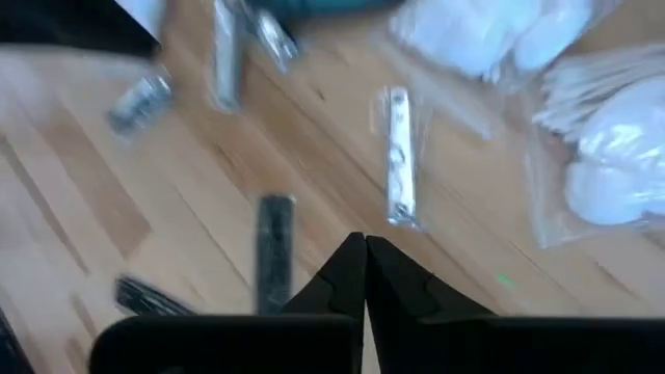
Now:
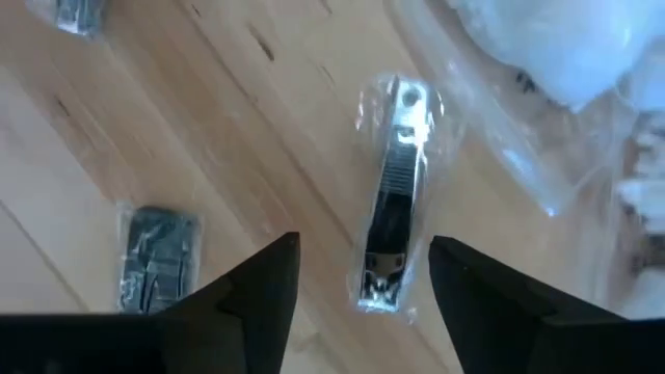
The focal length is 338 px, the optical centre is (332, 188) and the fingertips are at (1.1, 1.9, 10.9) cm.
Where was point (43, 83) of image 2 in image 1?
[212, 142]
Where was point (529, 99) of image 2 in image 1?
[466, 85]
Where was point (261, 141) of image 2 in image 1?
[324, 145]
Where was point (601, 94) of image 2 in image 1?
[500, 66]
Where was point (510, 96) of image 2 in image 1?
[454, 84]
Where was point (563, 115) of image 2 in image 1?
[490, 89]
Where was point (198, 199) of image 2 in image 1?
[293, 186]
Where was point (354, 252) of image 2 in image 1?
[384, 196]
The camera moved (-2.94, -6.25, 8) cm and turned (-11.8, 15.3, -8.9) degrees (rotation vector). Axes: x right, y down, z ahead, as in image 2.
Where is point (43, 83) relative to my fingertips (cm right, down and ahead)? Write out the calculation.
Same point in image 1: (212, 142)
Lens distortion: small
With the camera's turn undone = (212, 142) rotated by (11.8, -15.3, 8.9) degrees = (102, 24)
Parallax in x = 102 - 43 = 59 px
Pixels from centre = 102 - 332 = -230 px
Depth = (focal length * move right - pixels from centre * move ahead) / parallax = (338 * (-2.94) - (-230) * 8) / 59 = (-993.72 - (-1840)) / 59 = 846.28 / 59 = 14.3 cm
Right of the camera: about -12.4 cm
Down from the camera: about -4.5 cm
Offset = (right, down, depth) - fingertips = (-12.4, -4.5, 14.3) - (1.1, 1.9, 10.9) = (-13.5, -6.4, 3.4) cm
Between the fingers? no
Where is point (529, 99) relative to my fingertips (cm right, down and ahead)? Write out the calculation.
Same point in image 1: (466, 85)
Lens distortion: small
With the camera's turn undone = (466, 85) rotated by (11.8, -15.3, 8.9) degrees = (395, 30)
Parallax in x = 395 - 529 = -134 px
Pixels from centre = 395 - 332 = 63 px
Depth = (focal length * move right - pixels from centre * move ahead) / parallax = (338 * (-2.94) - 63 * 8) / (-134) = (-993.72 - 504) / (-134) = -1497.72 / (-134) = 11.2 cm
Right of the camera = (x - centre x) * depth / focal length = (529 - 332) * 11.2 / 338 = 6.5 cm
Down from the camera = (y - centre y) * depth / focal length = (99 - 188) * 11.2 / 338 = -2.9 cm
Offset = (right, down, depth) - fingertips = (6.5, -2.9, 11.2) - (1.1, 1.9, 10.9) = (5.4, -4.8, 0.3) cm
Between the fingers? no
